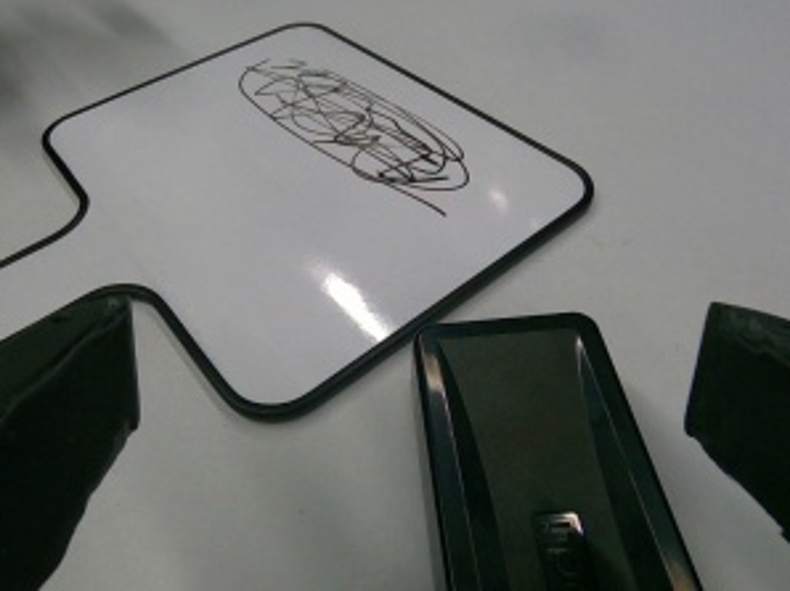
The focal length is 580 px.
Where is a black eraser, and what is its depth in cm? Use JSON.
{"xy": [534, 443], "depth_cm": 13.2}
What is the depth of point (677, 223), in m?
0.213
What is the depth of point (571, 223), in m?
0.214
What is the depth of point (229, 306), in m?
0.197
